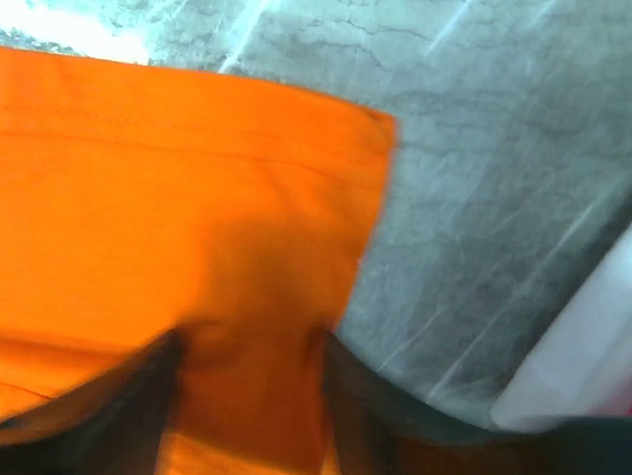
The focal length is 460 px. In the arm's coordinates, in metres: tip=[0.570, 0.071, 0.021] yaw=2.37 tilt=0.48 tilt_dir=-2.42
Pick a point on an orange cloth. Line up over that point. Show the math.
Orange cloth: pixel (79, 206)
Spot straight below the gripper: (248, 337)
Error right in the picture ~ -0.050 m
Error up in the picture ~ 0.042 m
Picture right, in the arm's axes = (cos(yaw), sin(yaw)) = (cos(2.37), sin(2.37)) = (-0.717, 0.697)
Picture up, in the arm's axes = (-sin(yaw), cos(yaw)) = (-0.697, -0.717)
Move = error right * picture right + error up * picture up = -0.050 * (-0.717, 0.697) + 0.042 * (-0.697, -0.717) = (0.007, -0.065) m
Goal = tip + move = (0.570, 0.071) + (0.007, -0.065) = (0.577, 0.006) m
Distance to move = sqrt(0.007**2 + (-0.065)**2) = 0.065 m
Lined up before moving (within 0.02 m)? 0.065 >= 0.02, so no
